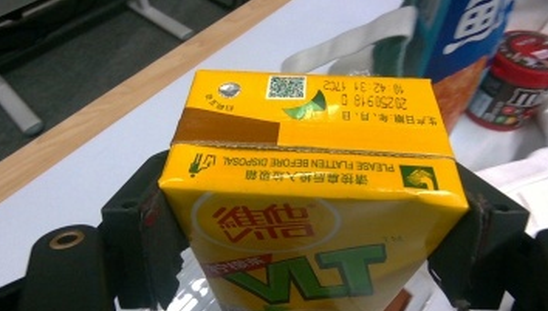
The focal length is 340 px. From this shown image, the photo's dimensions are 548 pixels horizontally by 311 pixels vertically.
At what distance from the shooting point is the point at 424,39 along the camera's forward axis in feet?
0.672

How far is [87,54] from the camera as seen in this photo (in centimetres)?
150.5

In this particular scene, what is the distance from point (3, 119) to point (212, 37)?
126.5 cm

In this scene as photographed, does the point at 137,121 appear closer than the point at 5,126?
Yes

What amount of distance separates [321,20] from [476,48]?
281 mm

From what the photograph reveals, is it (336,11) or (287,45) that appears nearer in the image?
(287,45)

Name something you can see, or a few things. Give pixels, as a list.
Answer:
- carton (310,206)

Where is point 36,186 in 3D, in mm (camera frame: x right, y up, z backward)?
(-237, -31, -325)

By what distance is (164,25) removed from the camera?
5.117ft

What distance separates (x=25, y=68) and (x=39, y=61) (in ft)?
0.223

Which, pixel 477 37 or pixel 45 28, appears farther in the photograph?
pixel 45 28

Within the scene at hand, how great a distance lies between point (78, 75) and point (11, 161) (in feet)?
4.053

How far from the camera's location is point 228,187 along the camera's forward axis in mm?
65

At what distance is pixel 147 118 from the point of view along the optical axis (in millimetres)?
376

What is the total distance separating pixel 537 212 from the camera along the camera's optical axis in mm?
223

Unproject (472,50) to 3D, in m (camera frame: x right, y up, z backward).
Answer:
(0.138, 0.073, -0.237)

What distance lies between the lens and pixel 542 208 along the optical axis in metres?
0.224

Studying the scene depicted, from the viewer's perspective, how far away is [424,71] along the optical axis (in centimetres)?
22.2
